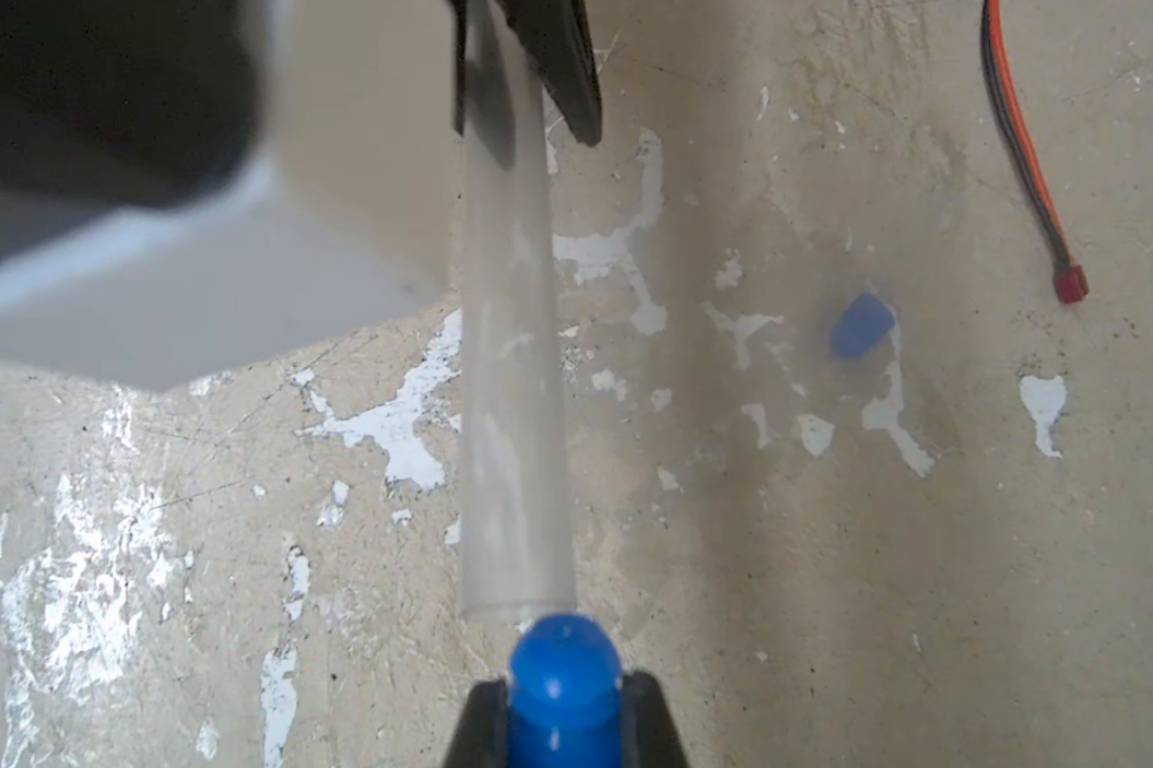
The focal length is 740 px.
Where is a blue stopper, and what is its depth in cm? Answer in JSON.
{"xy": [566, 662], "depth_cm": 8.7}
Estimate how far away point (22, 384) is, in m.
0.23
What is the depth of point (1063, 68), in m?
0.31
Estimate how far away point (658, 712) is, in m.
0.09
